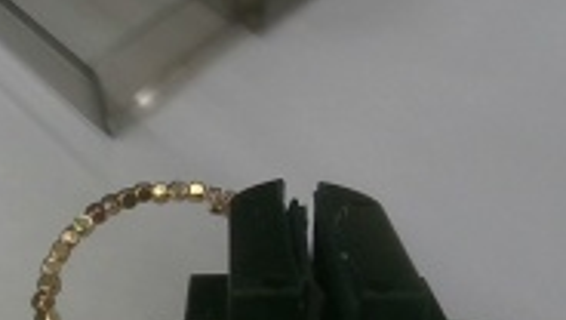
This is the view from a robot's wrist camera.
Q1. Can you tell if point x=459, y=143 is more than 4 inches away from the camera?
A1. Yes

Q2. depth of point x=281, y=303
(in inches) A rough figure will do.
A2. Roughly 3 inches

Q3. 5.3 inches: is point x=90, y=164 farther than that from the camera?
A3. Yes

Q4. is the camera less than 20 inches away from point x=210, y=244
A4. Yes

Q5. Estimate the distance between the camera and point x=146, y=167. (in inches) A rough figure will do.
A5. Roughly 8 inches

Q6. What depth does the camera see point x=179, y=303 at in inches? A rough figure will do.
A6. Roughly 7 inches

Q7. Please tell me the depth of point x=490, y=315 as seen from the camera. (in inches) A rough figure will do.
A7. Roughly 8 inches

